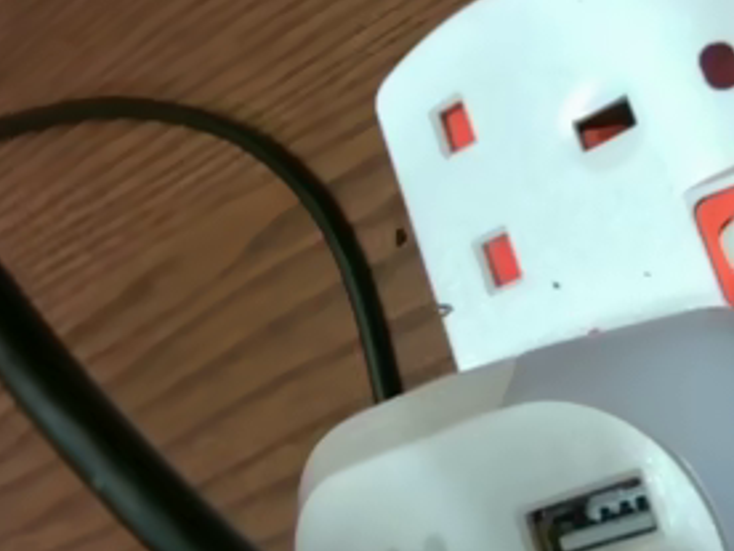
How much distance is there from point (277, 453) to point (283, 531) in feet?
0.053

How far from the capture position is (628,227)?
0.374 feet

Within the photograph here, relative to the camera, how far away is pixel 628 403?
8.0 centimetres

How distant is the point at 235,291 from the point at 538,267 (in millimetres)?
91

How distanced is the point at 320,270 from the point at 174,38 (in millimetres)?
71

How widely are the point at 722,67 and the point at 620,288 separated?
32mm

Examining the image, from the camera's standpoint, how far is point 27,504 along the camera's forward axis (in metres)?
0.239

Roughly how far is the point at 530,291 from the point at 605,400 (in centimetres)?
4.2

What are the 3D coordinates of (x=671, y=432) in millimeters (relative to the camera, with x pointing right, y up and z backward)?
(29, -15, -77)

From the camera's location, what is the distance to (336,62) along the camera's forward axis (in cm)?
18.2

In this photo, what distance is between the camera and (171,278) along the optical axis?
20.9cm

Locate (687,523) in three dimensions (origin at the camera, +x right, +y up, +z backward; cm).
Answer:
(2.9, -2.3, -7.4)

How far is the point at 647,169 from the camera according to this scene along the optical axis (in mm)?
113

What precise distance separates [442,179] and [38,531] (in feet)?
0.527

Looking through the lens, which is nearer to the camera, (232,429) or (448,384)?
(448,384)

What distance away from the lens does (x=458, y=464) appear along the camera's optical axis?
0.300ft

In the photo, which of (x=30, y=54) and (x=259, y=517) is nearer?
(x=259, y=517)

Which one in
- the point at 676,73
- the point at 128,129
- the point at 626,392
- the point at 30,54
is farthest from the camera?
the point at 30,54

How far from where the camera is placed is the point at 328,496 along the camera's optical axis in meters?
0.103

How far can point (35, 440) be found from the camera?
23.7 cm

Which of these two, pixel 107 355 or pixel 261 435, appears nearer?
pixel 261 435

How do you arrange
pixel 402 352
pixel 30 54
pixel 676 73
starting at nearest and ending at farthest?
pixel 676 73 < pixel 402 352 < pixel 30 54

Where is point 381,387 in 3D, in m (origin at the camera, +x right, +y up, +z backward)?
(0.003, -0.021, -0.167)
